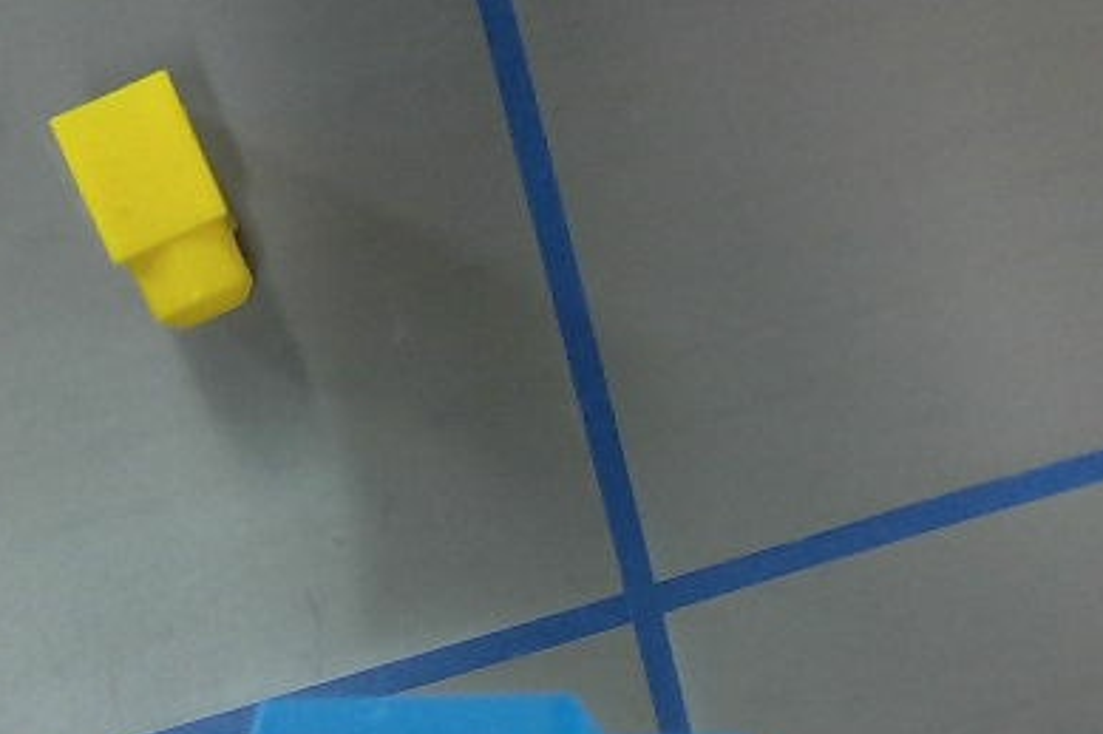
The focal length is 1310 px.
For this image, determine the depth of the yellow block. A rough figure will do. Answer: 32 centimeters.
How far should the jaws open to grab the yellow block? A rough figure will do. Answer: 3 centimeters.
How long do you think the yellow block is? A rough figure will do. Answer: 6 centimeters.
